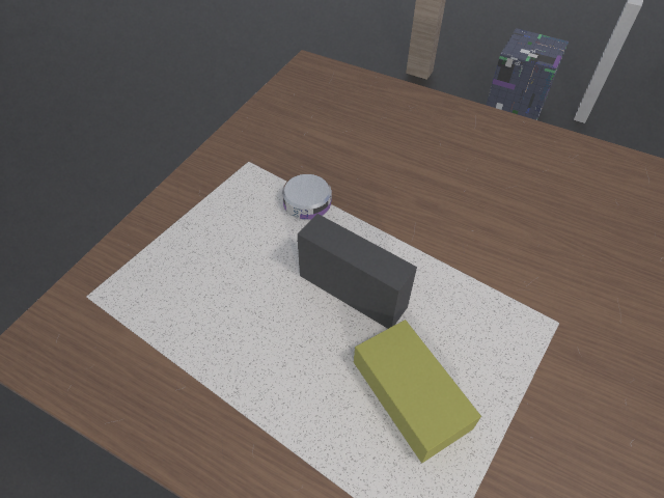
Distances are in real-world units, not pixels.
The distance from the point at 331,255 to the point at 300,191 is 0.207 m.
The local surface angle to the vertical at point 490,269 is 90 degrees.
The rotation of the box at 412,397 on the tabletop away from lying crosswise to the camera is 59 degrees.
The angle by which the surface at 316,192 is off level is 0 degrees.
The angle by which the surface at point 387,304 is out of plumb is 0 degrees.
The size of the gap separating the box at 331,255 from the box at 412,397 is 0.015 m.
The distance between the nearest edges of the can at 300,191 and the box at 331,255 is 0.078 m.
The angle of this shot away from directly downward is 39 degrees.
